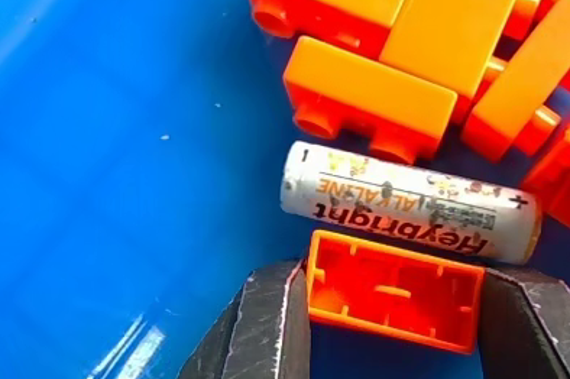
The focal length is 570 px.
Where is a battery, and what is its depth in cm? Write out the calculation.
Location: (334, 187)
Endpoints: (284, 175), (538, 233)
Apparent size = sqrt((538 - 284)^2 + (233 - 175)^2) = 261 px
Physical size ≈ 4.6 cm
Depth = focal length * physical size / apparent size = 570 * 4.6 / 261 = 10.0 cm
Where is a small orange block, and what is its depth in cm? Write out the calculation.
Location: (366, 285)
Endpoints: (307, 273), (478, 310)
Apparent size = sqrt((478 - 307)^2 + (310 - 273)^2) = 175 px
Physical size ≈ 2.9 cm
Depth = focal length * physical size / apparent size = 570 * 2.9 / 175 = 9.4 cm
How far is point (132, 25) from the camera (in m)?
0.121
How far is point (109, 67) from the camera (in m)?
0.119
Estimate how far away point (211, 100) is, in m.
0.118
